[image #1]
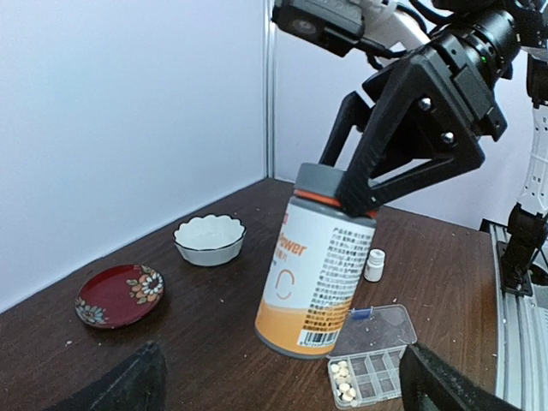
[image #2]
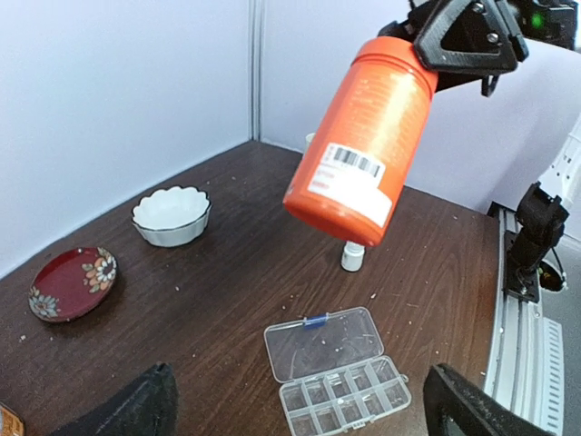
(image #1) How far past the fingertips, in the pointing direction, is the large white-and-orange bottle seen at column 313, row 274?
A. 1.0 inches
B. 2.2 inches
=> B. 2.2 inches
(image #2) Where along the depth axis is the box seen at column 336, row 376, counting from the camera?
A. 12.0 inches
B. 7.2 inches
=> A. 12.0 inches
